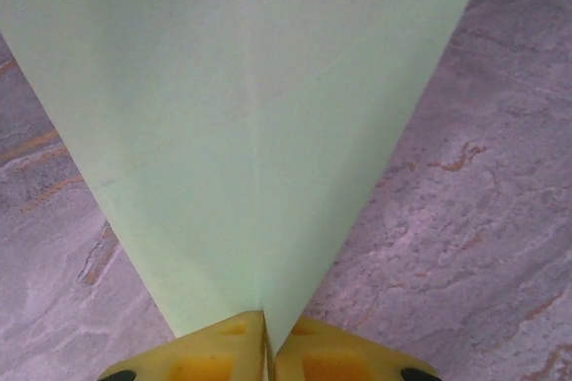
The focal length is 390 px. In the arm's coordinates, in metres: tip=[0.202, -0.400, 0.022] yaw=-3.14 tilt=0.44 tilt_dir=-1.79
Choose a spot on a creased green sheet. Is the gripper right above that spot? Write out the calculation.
Creased green sheet: pixel (229, 92)
Going straight down, the gripper lands at: (264, 325)
Gap right in the image ≈ -0.009 m
Gap up in the image ≈ 0.056 m
Image right, in the arm's axes = (cos(yaw), sin(yaw)) = (cos(-3.14), sin(-3.14)) = (-1.000, -0.002)
Image up, in the arm's axes = (-sin(yaw), cos(yaw)) = (0.002, -1.000)
Move = gap right · image right + gap up · image up = -0.009 · (-1.000, -0.002) + 0.056 · (0.002, -1.000) = (0.009, -0.056) m
Target = tip + move = (0.202, -0.400) + (0.009, -0.056) = (0.211, -0.456) m
Length of the move = √(0.009² + (-0.056)²) = 0.057 m
Lined up (within 0.02 m)? 0.057 ≥ 0.02, so no
